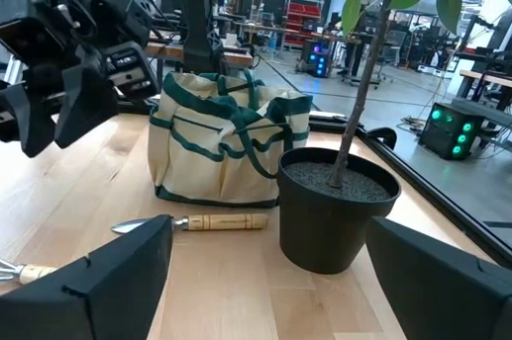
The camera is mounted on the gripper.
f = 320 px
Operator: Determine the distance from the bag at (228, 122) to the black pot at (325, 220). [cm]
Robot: approx. 14cm
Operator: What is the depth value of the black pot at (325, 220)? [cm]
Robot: approx. 29cm
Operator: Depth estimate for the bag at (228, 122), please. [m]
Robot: approx. 0.33m
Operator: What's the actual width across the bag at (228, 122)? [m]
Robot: approx. 0.18m
